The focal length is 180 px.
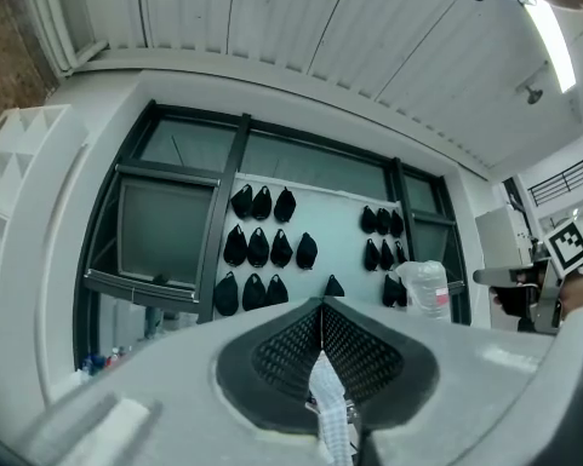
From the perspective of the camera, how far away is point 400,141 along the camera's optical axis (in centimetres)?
154.7

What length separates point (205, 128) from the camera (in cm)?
153.5

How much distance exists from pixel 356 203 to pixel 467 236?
1577mm

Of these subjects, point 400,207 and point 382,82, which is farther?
point 400,207

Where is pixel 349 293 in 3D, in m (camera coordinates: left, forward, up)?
(-0.447, 1.389, -0.492)

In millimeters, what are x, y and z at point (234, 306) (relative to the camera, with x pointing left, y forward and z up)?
(370, 1164, -477)

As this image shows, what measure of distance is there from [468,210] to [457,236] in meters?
0.38

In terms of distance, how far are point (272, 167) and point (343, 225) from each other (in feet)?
2.71

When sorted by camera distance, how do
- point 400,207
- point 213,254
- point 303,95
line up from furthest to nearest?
point 400,207, point 303,95, point 213,254

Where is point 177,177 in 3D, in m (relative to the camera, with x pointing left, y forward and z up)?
(0.823, 1.196, 0.371)

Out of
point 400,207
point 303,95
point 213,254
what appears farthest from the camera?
point 400,207

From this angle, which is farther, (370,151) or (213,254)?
(370,151)

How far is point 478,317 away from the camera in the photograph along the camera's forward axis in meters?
1.40

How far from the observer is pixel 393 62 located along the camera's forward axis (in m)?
0.99

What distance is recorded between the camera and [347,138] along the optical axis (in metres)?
1.64

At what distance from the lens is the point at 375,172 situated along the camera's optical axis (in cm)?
189.4

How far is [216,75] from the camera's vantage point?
3.776 feet

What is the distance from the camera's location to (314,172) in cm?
168.6

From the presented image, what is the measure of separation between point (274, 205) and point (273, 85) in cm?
101.2

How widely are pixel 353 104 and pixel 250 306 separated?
188.2 cm

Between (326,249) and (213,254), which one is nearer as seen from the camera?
(213,254)

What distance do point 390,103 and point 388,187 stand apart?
3.057 feet

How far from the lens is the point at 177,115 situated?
56.45 inches
